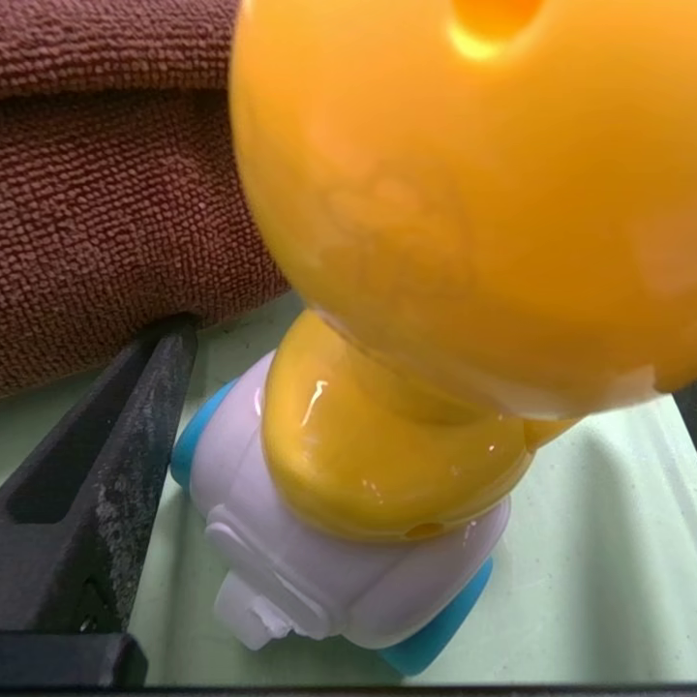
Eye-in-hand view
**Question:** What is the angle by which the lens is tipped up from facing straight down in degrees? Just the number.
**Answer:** 31

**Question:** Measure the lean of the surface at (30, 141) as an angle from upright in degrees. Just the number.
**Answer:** 44

